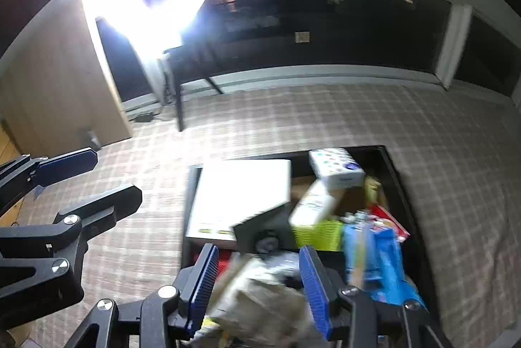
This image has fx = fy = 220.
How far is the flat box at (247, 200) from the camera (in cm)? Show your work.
Physical span ~ 12.3 cm
Edge pixels: (194, 200), (289, 200)
Span in pixels = 289 - 194 = 95 px
Depth = focal length * physical span / span in pixels = 220 * 12.3 / 95 = 28.5 cm
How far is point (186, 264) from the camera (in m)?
0.255
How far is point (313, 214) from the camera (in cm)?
24.3
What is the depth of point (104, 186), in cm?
40.8
